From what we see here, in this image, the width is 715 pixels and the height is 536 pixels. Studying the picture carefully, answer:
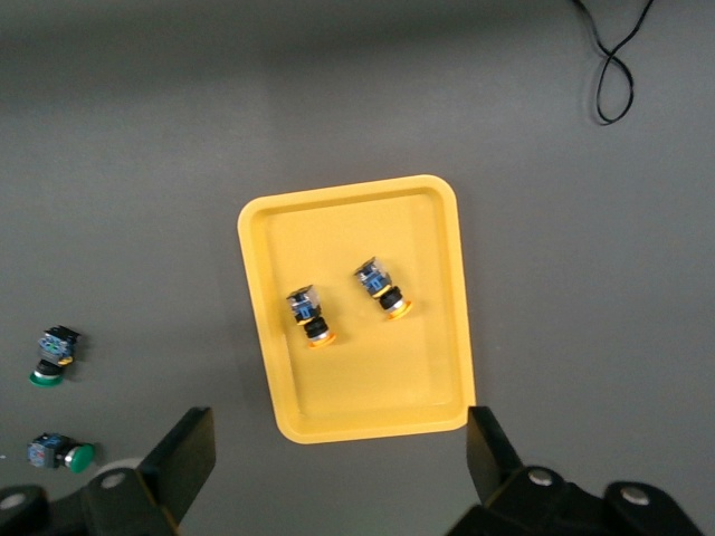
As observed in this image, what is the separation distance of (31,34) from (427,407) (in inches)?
27.08

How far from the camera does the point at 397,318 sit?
0.57m

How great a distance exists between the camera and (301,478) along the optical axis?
2.072ft

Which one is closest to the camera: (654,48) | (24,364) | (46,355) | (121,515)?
(121,515)

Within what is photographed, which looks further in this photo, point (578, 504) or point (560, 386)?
point (560, 386)

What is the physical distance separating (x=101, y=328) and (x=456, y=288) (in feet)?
1.61

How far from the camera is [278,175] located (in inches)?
21.30

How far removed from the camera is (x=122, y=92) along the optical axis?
20.90 inches

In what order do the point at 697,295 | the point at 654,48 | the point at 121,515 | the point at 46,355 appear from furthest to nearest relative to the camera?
the point at 46,355, the point at 697,295, the point at 654,48, the point at 121,515

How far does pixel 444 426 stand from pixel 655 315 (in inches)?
12.06

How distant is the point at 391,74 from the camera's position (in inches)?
20.00

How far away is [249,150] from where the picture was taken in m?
0.54

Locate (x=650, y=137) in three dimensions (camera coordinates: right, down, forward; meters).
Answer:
(0.342, -0.156, 0.505)

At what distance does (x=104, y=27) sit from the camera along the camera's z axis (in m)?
0.52

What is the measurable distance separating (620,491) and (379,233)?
1.519 feet

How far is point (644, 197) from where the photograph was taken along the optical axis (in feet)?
1.70

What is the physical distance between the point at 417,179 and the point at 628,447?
0.47 metres

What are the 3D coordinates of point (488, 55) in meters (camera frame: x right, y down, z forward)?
(0.148, -0.249, 0.497)

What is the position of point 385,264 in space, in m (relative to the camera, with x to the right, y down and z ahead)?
(0.032, -0.007, 0.556)

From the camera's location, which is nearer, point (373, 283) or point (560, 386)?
point (373, 283)

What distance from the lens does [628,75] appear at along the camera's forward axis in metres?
0.49

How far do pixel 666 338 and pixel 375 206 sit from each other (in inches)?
16.27
